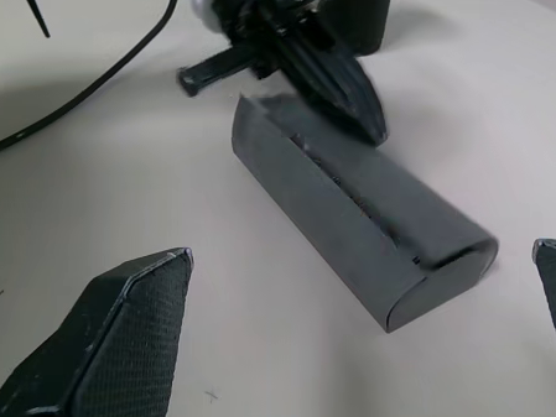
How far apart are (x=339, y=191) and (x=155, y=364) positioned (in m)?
0.162

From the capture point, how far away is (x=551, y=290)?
0.091m

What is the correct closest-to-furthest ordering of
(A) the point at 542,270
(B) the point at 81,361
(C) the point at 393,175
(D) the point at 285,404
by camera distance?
1. (B) the point at 81,361
2. (A) the point at 542,270
3. (D) the point at 285,404
4. (C) the point at 393,175

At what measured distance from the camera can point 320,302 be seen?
0.720 ft

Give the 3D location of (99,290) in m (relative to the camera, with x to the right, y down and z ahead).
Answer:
(-0.027, 0.012, 0.075)

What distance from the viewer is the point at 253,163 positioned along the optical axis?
0.279 metres

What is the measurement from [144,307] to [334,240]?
0.519ft

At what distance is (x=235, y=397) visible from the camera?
0.182m

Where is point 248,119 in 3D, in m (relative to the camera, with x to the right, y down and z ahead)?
(-0.016, -0.050, 0.280)

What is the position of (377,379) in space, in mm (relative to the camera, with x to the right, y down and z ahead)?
(39, 68, 187)

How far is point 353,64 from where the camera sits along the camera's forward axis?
0.275 meters

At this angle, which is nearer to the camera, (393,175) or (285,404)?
(285,404)

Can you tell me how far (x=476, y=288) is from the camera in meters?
0.224

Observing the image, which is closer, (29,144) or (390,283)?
(390,283)

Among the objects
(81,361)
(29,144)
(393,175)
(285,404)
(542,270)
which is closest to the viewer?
(81,361)

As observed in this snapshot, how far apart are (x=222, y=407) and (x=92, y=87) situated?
27.7cm

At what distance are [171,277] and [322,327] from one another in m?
0.130

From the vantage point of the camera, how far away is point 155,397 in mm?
80

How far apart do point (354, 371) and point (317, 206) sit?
0.271 feet

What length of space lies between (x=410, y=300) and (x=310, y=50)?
0.147m

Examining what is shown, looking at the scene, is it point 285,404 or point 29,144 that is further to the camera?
point 29,144

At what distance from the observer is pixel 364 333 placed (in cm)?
20.5

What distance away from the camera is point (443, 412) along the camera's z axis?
0.569 feet
